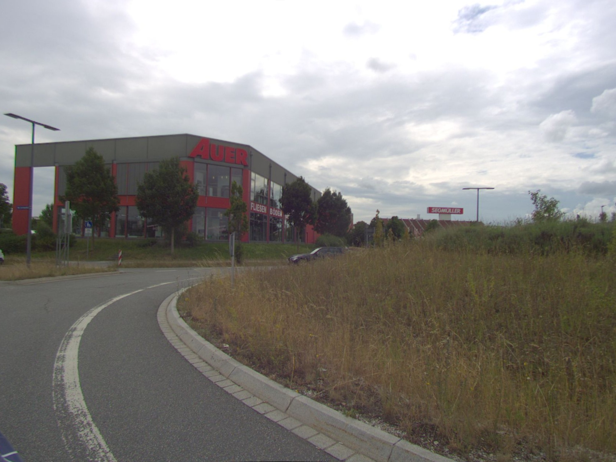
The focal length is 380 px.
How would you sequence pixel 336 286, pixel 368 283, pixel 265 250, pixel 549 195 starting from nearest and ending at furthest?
pixel 368 283
pixel 336 286
pixel 549 195
pixel 265 250

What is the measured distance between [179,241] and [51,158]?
21.4m

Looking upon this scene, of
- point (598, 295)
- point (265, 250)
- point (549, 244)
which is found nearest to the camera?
point (598, 295)

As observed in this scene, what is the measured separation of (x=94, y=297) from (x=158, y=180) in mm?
22922

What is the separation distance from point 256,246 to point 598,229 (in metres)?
33.5

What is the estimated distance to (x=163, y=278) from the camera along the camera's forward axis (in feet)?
52.3

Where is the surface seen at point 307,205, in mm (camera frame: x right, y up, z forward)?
(-173, 2601, 39492)

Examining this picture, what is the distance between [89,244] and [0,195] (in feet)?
32.9

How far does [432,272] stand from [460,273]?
41.8 inches

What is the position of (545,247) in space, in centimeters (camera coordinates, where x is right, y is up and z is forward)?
(520, -35, 882)

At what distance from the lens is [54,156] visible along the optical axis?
42.5 meters

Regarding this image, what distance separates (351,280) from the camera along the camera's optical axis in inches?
306

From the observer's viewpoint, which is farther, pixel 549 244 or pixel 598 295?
pixel 549 244

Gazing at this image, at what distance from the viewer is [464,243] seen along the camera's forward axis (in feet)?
33.9

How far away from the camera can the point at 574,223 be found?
337 inches

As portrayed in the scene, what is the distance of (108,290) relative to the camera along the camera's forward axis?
11.3 metres

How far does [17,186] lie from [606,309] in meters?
54.8

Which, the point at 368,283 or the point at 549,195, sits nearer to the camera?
the point at 368,283

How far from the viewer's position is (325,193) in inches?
2362

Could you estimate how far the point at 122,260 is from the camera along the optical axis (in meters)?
30.4

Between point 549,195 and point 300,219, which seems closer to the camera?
point 549,195

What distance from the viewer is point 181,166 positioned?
33.1 meters

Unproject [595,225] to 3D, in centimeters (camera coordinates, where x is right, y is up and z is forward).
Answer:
(603, 12, 850)
